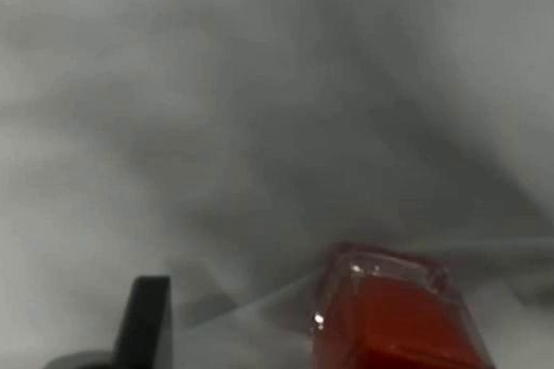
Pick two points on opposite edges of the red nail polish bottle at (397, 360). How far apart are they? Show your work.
True size ≈ 3.6 cm
Edge pixels: (313, 358), (492, 364)
Size in the image = √((492 − 313)² + (364 − 358)²) = 179 px
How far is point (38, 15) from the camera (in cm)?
16.4
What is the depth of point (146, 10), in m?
0.163
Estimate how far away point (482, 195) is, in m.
0.172
